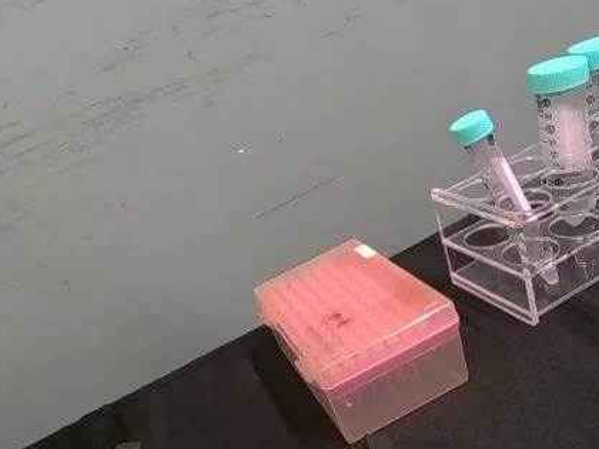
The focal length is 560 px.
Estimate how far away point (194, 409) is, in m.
0.379
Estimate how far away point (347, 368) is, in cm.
28.8
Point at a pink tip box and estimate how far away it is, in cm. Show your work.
Pixel: (367, 334)
Edge pixels: (297, 368), (438, 293)
Size in pixels = √((438 − 297)² + (368 − 293)²) = 160 px
True size ≈ 8.6 cm
Distance from the camera = focal length × true size ÷ size in pixels = 560 × 8.6 ÷ 160 = 30.1 cm
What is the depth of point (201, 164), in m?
0.681
